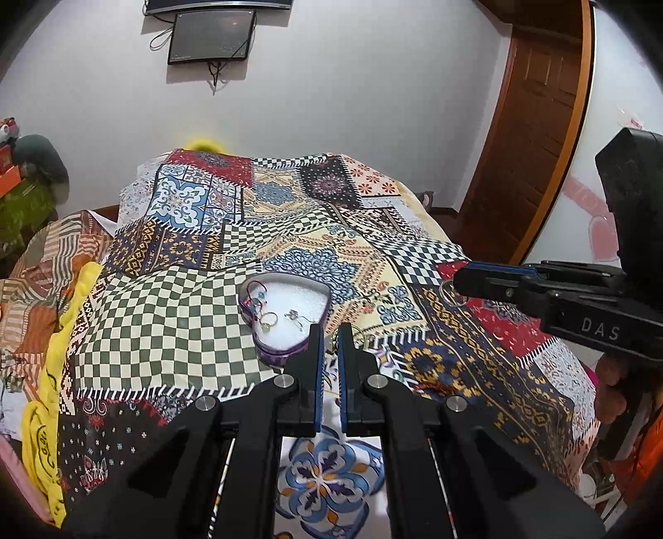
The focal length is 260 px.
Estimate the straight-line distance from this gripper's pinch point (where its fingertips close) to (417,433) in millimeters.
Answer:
80

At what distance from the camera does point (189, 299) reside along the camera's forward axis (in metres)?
0.267

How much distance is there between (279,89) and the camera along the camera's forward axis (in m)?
1.068

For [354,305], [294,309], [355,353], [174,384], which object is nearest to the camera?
[355,353]

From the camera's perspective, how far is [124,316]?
0.717ft

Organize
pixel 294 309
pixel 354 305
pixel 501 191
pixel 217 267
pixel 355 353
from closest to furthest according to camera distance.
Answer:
pixel 355 353
pixel 294 309
pixel 354 305
pixel 217 267
pixel 501 191

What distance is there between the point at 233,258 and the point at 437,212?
213.1 cm

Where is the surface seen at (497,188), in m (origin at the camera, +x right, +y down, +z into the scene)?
(1.316, -0.623, 1.650)

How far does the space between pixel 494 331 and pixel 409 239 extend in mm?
247

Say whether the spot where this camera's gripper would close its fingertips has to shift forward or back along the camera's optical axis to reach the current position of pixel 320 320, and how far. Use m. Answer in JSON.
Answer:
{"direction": "forward", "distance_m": 0.117}

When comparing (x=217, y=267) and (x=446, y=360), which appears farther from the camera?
(x=217, y=267)

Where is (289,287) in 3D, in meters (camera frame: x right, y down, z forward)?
(-0.047, 0.023, 0.281)

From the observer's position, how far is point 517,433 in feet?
0.446

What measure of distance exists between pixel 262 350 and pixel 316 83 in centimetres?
138.5

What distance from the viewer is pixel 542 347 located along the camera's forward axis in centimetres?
25.4

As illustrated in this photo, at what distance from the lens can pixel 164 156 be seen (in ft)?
1.680

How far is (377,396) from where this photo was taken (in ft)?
0.236

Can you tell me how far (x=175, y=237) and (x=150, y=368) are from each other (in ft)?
0.885

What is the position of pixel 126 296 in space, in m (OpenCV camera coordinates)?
(-0.257, 0.037, 0.241)

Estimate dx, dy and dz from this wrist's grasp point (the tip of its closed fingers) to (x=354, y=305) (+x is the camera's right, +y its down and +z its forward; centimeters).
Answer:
(2.6, 0.9, 15.8)

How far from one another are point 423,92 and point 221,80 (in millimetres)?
1246

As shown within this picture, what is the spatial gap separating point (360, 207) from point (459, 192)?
1.860 meters

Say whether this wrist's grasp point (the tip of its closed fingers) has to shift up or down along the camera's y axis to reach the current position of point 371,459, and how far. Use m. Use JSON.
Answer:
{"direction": "down", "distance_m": 0.104}

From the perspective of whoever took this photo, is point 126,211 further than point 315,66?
No

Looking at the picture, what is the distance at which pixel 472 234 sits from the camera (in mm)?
1961

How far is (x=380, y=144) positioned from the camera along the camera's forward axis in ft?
4.935

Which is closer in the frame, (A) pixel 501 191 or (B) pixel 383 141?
(B) pixel 383 141
